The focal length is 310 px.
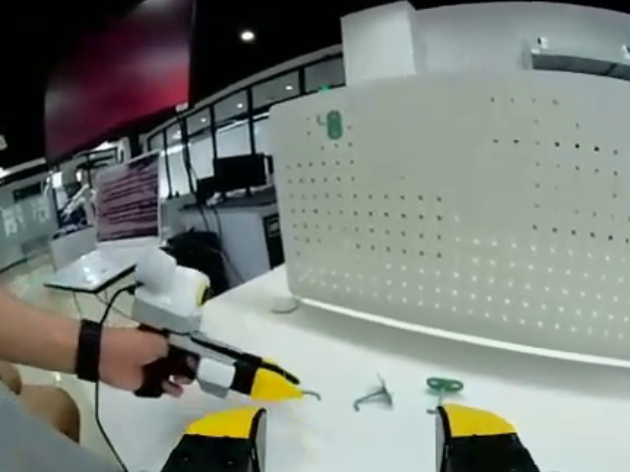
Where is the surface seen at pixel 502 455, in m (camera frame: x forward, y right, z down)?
(0.055, 0.048, 0.058)

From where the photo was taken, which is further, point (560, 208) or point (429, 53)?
point (429, 53)

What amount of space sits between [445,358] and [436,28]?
9.981ft

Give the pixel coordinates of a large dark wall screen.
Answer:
[119, 72]

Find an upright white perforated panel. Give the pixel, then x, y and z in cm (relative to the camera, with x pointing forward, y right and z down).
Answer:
(491, 225), at (34.0, 21.8, -1.7)

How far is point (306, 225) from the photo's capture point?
1.758 feet

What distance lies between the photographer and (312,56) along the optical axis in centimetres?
370.9

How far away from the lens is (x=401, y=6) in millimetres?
2181

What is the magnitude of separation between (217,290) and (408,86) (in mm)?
2523

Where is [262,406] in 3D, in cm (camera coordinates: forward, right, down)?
(32.3, -6.7, 20.0)

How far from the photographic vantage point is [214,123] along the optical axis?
5085mm

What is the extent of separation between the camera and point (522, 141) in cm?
29.0

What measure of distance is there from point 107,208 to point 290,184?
656mm

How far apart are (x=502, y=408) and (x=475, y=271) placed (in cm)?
18.2

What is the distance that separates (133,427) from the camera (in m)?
0.281

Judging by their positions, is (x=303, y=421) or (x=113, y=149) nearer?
(x=303, y=421)

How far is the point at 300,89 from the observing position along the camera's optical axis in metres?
3.943

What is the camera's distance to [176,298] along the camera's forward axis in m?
0.266

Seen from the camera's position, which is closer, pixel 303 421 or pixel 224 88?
pixel 303 421
